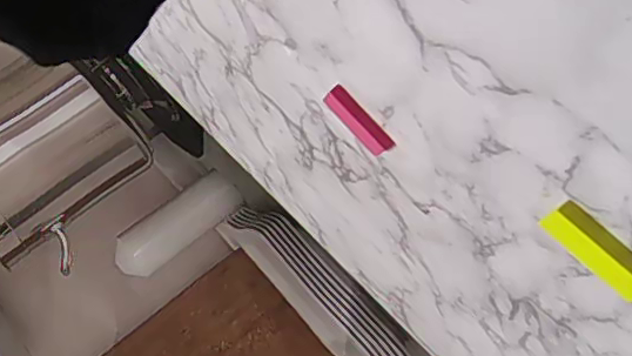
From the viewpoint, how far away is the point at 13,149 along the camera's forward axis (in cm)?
76.6

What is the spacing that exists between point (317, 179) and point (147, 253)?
273 millimetres

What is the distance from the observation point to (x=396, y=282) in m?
0.570

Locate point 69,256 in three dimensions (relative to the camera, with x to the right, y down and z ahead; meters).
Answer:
(-0.286, 0.093, 0.712)

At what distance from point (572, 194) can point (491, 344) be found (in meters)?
0.239

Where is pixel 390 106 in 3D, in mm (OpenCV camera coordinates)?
(33, -34, 340)

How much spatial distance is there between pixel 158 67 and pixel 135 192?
0.516 ft

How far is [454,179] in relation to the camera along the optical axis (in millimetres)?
343

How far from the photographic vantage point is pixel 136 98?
32.17 inches

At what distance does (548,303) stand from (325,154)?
171 millimetres

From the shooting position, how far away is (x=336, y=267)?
72.4 centimetres

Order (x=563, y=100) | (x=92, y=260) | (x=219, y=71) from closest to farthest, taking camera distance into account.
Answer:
(x=563, y=100) → (x=219, y=71) → (x=92, y=260)

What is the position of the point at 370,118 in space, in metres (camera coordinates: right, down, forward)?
(0.026, -0.031, 0.366)

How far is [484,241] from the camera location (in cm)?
37.0

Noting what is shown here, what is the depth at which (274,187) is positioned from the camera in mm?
682

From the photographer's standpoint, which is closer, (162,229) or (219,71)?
(219,71)

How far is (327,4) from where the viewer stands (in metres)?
0.310

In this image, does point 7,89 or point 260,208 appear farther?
point 7,89

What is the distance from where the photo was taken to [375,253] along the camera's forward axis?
56.2cm

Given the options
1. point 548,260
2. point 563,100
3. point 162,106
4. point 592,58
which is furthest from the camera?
point 162,106

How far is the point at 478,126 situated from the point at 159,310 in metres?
0.497

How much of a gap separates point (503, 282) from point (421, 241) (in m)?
0.069

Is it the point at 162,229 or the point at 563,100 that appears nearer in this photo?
the point at 563,100
